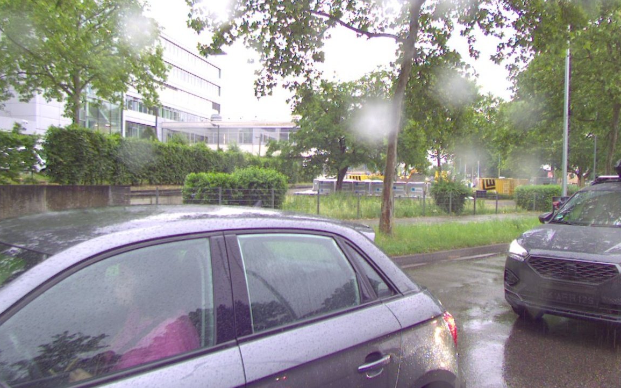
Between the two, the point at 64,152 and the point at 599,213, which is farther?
the point at 64,152

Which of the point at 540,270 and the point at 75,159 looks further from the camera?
the point at 75,159

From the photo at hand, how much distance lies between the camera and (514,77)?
82.0ft

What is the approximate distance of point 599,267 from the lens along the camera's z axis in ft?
18.0

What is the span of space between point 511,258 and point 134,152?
17.5 meters

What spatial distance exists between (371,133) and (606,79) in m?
14.2

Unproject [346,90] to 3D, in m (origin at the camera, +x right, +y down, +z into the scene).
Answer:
(2.23, -6.35, 33.89)

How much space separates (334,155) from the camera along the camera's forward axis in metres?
37.5

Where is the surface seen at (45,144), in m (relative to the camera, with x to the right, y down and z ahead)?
(-8.65, -1.57, 16.97)

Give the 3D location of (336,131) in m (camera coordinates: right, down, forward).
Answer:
(1.57, -3.70, 32.91)

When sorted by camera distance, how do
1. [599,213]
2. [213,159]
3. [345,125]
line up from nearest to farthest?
[599,213], [213,159], [345,125]

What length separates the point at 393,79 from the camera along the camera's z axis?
56.3 feet

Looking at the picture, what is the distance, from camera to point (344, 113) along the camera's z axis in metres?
36.5

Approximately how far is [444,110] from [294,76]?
4590 mm

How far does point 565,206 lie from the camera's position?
705cm

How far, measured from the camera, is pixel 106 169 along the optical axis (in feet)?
64.1

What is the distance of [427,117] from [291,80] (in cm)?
427

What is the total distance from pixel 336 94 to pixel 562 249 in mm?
29143

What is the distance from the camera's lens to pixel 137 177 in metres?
21.4

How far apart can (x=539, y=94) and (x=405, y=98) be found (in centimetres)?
946

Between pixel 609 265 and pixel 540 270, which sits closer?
pixel 609 265

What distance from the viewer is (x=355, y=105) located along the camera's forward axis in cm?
3646

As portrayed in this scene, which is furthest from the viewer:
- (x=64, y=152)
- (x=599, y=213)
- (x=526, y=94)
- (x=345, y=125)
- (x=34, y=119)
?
(x=34, y=119)
